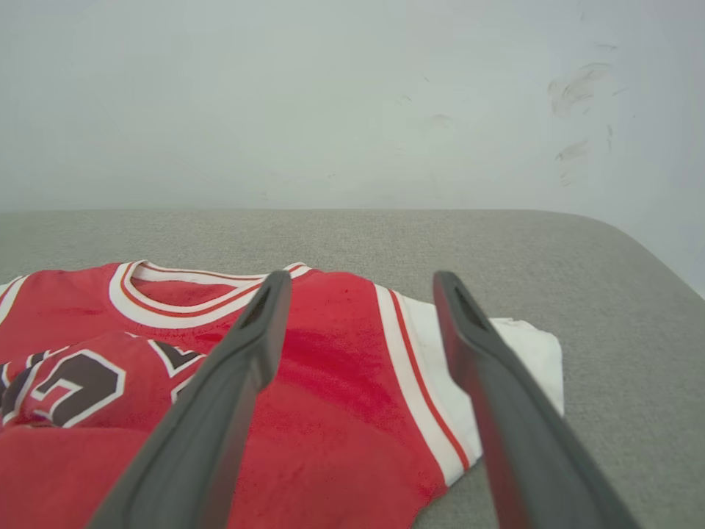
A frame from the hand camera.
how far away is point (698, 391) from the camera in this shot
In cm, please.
22.1 cm
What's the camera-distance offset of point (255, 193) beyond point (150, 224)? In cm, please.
18.4 cm
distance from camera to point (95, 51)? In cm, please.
46.2 cm
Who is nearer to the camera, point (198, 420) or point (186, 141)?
Point (198, 420)
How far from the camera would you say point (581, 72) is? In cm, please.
48.0 cm
